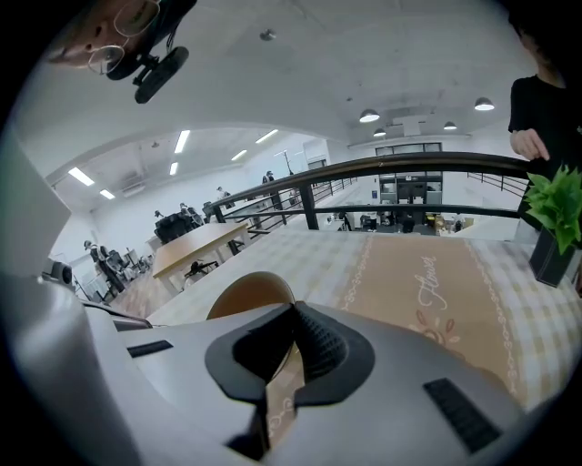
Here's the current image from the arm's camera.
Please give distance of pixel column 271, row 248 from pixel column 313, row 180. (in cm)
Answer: About 44.8 centimetres apart.
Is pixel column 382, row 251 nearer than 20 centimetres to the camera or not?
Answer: nope
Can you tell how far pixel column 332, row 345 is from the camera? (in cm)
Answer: Roughly 6.4 centimetres from the viewpoint.
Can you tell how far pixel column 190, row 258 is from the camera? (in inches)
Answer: The camera is 32.9 inches from pixel column 190, row 258.
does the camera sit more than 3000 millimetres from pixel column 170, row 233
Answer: nope
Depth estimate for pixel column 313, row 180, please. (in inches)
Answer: Roughly 29.1 inches.
